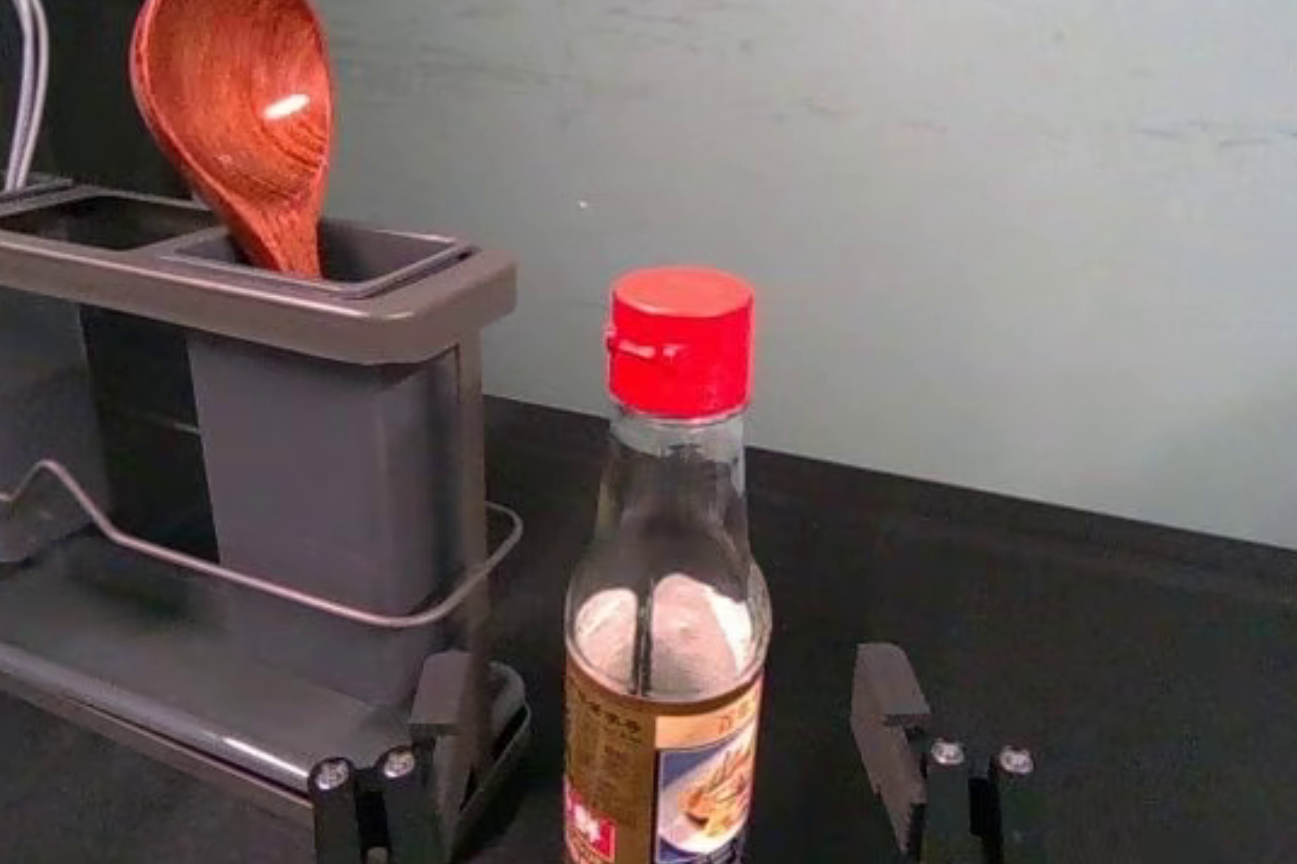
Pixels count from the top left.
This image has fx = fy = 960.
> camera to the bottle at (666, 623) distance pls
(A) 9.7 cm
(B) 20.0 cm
B
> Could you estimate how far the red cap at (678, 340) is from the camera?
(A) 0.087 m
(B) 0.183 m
B
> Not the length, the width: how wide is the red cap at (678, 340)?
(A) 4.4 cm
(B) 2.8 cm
B
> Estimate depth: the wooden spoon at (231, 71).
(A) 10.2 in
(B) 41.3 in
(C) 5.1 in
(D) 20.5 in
A
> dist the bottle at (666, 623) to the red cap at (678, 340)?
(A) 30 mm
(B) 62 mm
B
